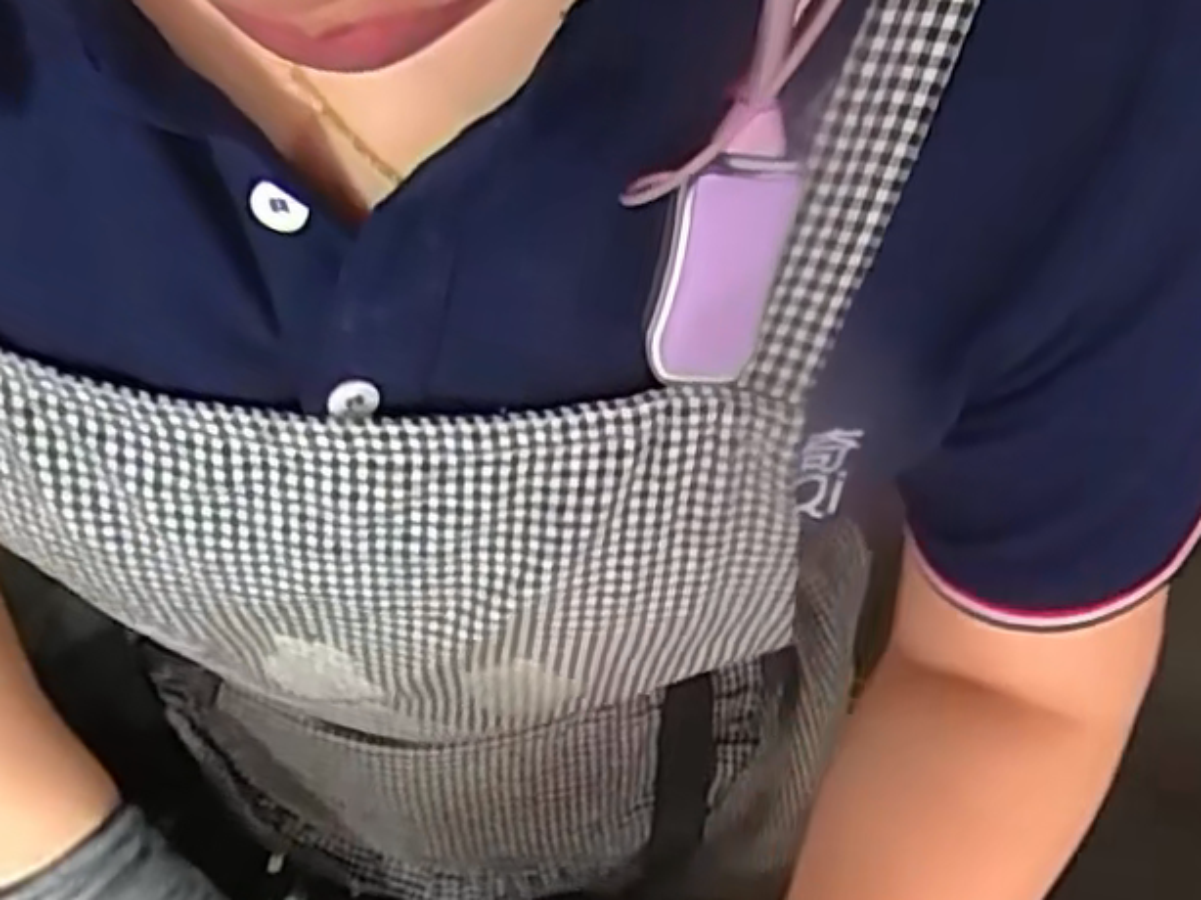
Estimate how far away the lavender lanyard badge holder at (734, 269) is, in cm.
24.9
